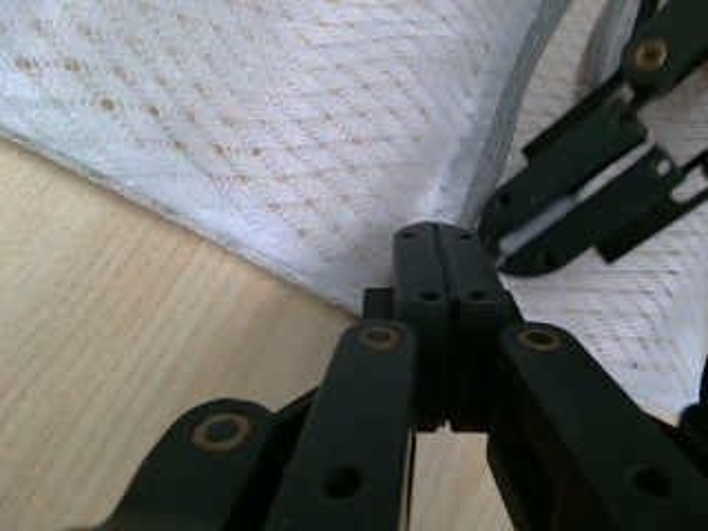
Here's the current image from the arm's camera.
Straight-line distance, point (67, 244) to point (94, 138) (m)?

0.020

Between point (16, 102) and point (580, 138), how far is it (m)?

0.104

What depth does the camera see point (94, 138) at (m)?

0.093

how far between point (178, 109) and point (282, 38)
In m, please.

0.028

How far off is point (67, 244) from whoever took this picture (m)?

0.092

